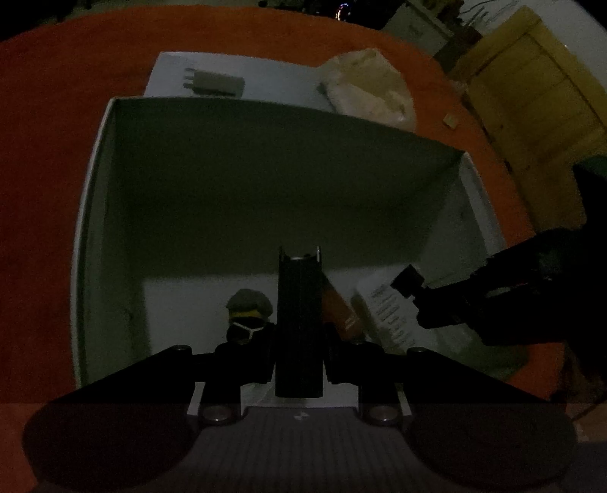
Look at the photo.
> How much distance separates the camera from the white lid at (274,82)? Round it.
35 cm.
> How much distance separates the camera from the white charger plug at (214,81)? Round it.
29 cm.
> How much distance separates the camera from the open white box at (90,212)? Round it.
12 cm.
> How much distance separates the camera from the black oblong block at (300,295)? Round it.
15 cm.
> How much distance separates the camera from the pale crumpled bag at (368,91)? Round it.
32 cm.
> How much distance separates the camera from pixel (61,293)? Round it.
20 cm.
